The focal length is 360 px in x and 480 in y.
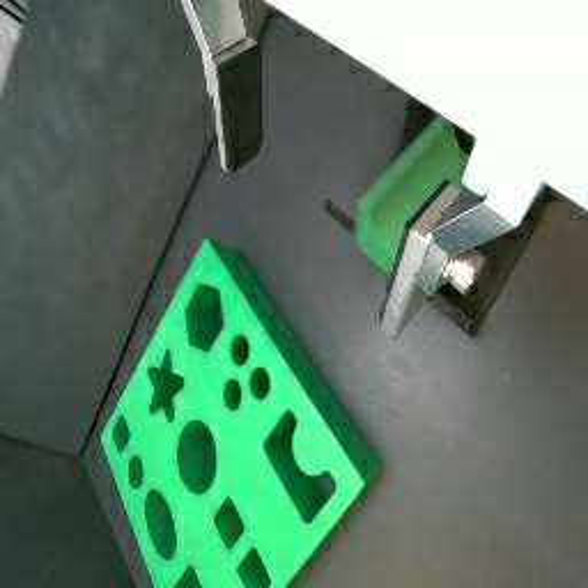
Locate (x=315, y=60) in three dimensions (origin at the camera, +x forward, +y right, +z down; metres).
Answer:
(0.379, 0.030, -0.188)

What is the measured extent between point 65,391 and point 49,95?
11.17 inches

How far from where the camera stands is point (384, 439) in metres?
0.310

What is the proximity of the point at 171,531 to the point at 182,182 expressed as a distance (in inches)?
11.91

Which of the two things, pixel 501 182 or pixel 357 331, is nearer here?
pixel 501 182

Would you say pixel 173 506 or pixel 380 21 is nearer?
pixel 380 21

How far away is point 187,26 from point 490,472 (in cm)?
43.7

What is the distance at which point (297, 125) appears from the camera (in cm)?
38.4

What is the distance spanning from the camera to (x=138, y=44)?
1.288ft

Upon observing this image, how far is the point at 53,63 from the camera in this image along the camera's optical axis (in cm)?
38.4

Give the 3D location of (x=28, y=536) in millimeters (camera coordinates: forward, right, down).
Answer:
(429, -311, 216)

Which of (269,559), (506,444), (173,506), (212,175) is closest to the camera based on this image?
(506,444)

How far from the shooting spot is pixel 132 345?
1.592 ft

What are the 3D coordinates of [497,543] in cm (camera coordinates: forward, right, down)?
(26.3, 15.5, 13.7)

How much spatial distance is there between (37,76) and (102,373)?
0.278 metres

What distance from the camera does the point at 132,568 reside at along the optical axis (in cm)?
44.8

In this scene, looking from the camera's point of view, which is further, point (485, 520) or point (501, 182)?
point (485, 520)

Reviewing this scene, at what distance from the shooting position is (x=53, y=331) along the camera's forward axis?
46.2cm

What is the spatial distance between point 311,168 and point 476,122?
309mm

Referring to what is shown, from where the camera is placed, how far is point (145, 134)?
419 millimetres

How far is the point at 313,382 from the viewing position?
1.056ft

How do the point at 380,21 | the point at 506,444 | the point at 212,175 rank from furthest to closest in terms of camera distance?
the point at 212,175
the point at 506,444
the point at 380,21

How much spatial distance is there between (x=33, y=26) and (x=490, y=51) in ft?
1.532
